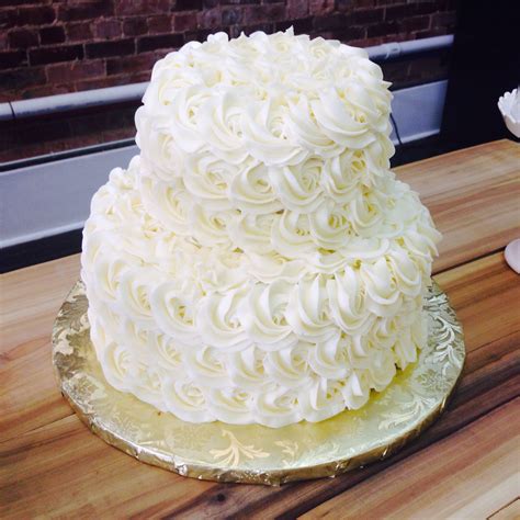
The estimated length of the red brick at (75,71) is 0.20 metres.
